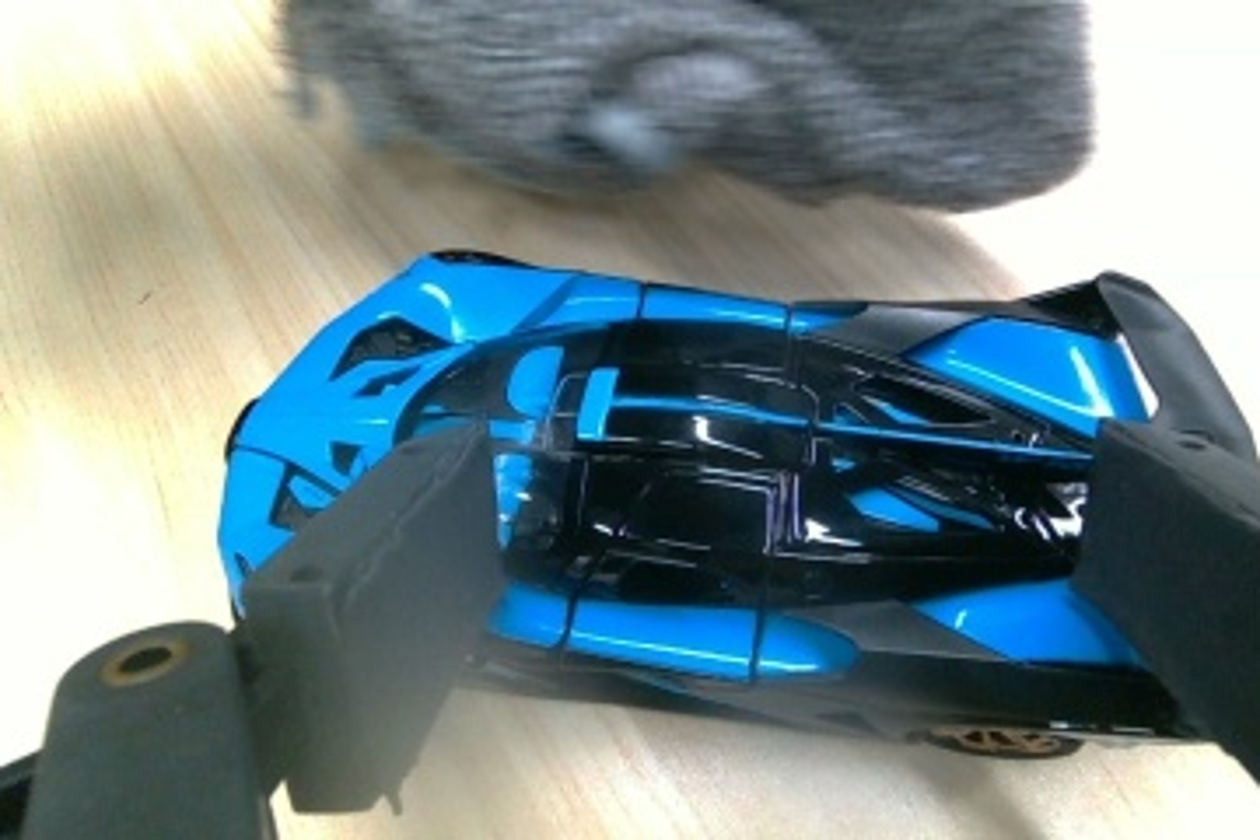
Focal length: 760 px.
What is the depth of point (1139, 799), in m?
0.109
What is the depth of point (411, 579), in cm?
7.1
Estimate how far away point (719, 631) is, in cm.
9.7
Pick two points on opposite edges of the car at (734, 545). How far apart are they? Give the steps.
Real size ≈ 6.2 cm
Edges: (729, 710), (742, 297)
Size in pixels = √((742 - 729)² + (710 - 297)²) = 413 px
